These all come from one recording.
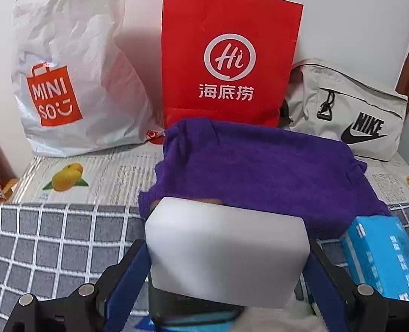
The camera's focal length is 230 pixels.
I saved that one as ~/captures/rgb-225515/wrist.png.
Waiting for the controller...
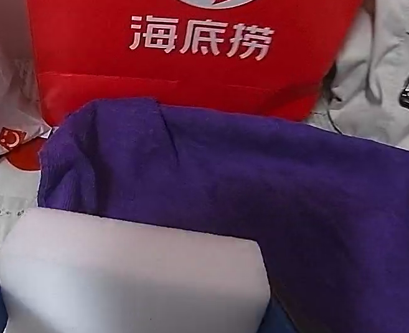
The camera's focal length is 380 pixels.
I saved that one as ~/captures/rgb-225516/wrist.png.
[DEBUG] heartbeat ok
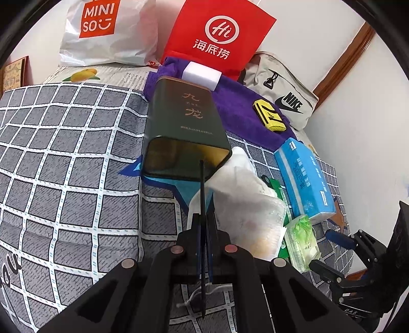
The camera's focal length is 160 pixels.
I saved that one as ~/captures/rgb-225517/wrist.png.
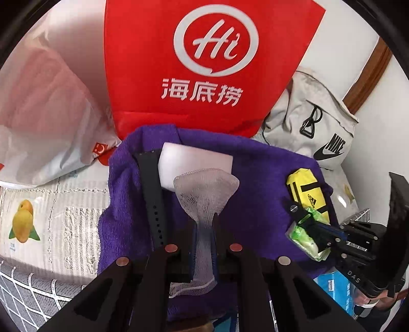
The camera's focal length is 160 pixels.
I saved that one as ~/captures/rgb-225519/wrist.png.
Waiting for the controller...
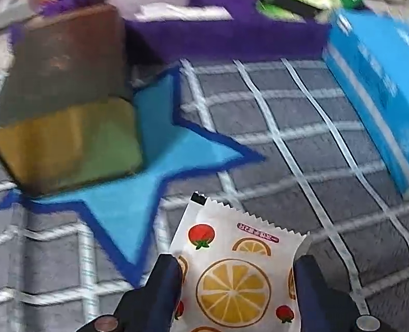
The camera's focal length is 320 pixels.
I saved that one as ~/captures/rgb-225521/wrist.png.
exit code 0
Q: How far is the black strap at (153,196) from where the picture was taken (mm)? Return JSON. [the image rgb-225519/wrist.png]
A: {"estimate_mm": 156}
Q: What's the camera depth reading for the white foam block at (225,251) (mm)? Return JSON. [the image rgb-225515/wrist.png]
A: {"estimate_mm": 101}
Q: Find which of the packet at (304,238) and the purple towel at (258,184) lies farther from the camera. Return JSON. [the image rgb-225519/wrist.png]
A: {"estimate": "purple towel"}
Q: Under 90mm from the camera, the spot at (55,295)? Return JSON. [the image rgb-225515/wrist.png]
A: {"estimate": false}
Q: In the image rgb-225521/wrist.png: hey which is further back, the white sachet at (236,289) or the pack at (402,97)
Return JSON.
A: {"estimate": "pack"}
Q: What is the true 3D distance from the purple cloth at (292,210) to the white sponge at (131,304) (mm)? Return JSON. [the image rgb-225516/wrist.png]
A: {"estimate_mm": 199}
